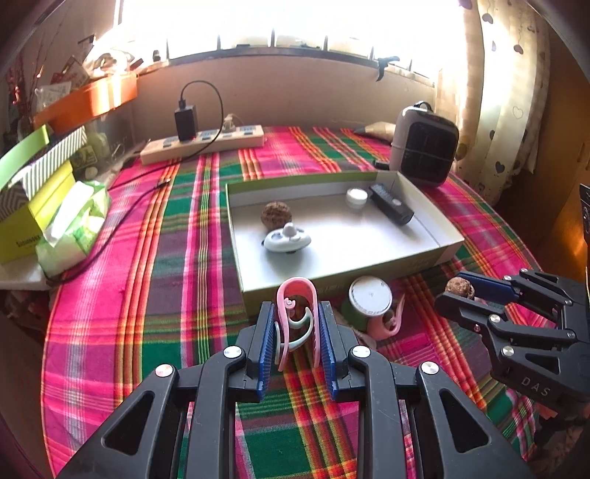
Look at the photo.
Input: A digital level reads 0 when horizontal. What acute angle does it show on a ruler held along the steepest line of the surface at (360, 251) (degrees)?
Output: 1
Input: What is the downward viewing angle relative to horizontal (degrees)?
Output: 44
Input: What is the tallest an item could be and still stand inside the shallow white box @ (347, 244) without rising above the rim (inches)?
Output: 1.4
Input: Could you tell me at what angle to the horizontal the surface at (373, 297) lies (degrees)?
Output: 1
